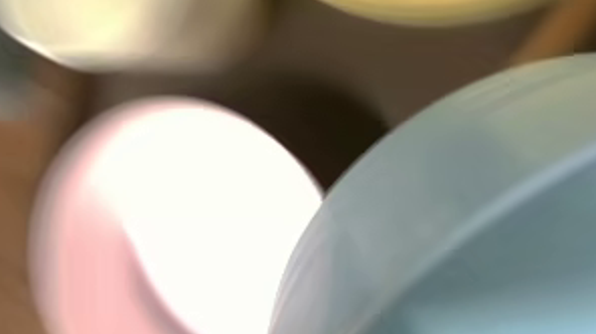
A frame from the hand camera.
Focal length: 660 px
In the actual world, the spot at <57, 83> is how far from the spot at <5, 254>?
9.3 centimeters

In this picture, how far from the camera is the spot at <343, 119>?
27.1 centimeters

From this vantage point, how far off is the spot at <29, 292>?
32.1 centimeters

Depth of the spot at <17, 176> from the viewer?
32.5 centimeters

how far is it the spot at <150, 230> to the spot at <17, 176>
9.2 centimeters

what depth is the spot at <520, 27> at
25.0 centimeters

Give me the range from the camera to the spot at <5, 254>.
32.7 centimeters

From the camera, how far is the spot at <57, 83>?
31.8 centimeters

